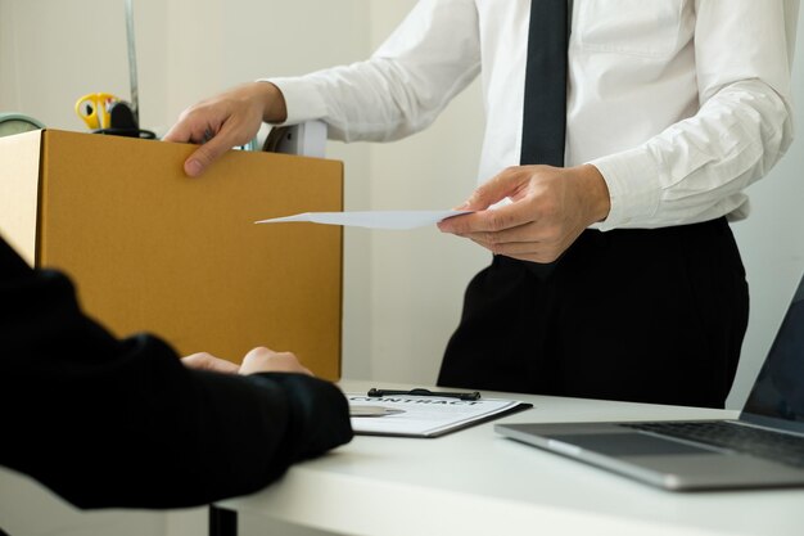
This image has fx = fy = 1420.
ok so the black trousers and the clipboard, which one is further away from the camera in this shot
black trousers
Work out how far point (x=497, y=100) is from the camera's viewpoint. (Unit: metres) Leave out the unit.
2.02
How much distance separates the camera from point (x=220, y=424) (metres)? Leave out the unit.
1.11
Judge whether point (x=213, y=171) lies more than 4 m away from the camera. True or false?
false
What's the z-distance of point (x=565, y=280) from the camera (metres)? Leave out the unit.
1.88
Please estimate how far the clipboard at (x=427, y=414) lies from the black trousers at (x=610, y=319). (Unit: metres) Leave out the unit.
0.46
